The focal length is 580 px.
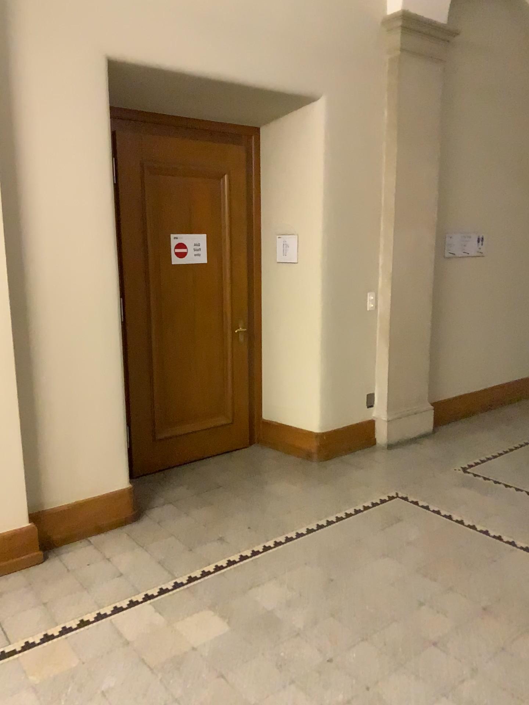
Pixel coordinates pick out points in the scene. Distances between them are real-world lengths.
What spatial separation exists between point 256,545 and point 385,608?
842 mm

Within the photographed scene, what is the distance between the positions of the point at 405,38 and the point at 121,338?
308cm

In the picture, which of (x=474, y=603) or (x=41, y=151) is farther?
(x=41, y=151)

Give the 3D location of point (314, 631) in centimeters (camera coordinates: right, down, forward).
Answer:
(22, 124, 254)

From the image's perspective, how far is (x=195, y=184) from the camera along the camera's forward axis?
4211mm

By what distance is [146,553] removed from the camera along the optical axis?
3.18 m

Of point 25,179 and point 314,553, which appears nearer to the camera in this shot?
point 25,179

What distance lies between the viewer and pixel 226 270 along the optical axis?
4.48 m

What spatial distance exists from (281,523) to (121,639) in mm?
1272

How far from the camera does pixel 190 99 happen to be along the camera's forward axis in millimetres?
3768

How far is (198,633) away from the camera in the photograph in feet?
8.26

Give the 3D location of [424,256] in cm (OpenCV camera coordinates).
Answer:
(133, -73, 481)

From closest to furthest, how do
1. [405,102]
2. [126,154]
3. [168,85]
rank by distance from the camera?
[168,85], [126,154], [405,102]

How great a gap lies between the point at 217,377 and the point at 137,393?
716 millimetres

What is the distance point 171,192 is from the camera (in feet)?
13.4

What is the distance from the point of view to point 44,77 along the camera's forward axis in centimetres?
293

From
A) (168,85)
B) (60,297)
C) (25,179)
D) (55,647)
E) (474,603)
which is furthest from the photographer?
(168,85)

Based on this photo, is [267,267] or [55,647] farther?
[267,267]

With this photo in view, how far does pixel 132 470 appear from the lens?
416 centimetres

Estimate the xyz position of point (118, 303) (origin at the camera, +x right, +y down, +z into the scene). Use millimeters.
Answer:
(-850, -245, 3422)

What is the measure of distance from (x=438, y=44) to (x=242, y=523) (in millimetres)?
3917

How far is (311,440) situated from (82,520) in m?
1.83

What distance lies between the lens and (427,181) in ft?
15.5
